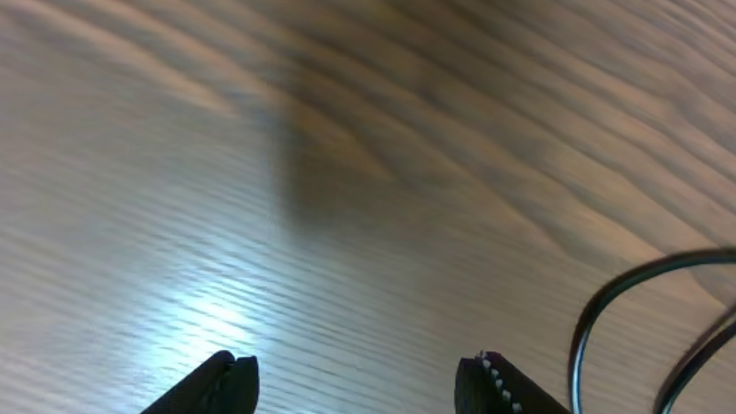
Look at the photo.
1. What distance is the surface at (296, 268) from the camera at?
About 0.171 m
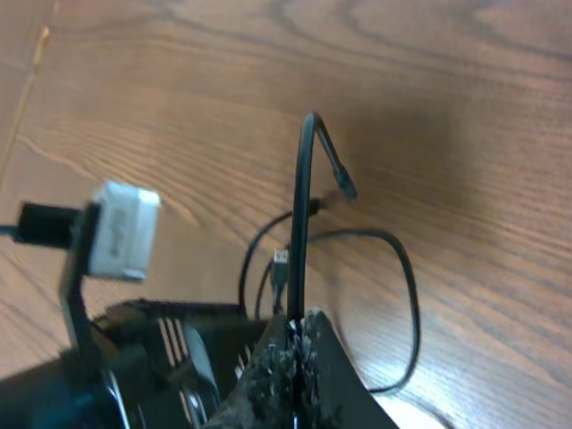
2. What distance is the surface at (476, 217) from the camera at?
About 0.282 m
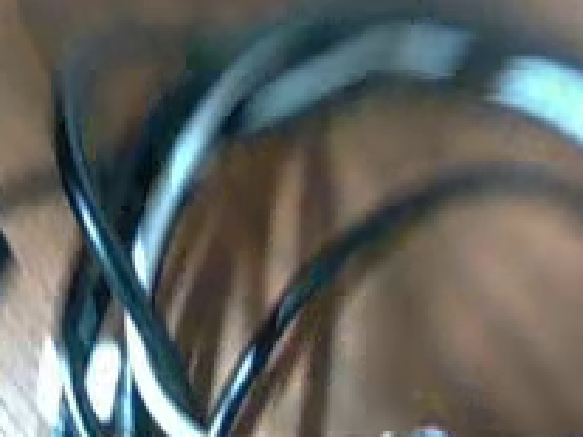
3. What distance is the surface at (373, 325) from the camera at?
About 0.186 m
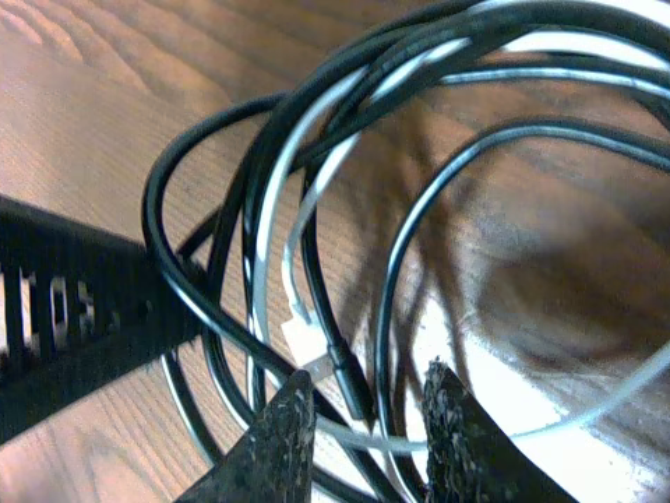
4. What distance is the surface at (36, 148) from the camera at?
About 0.307 m
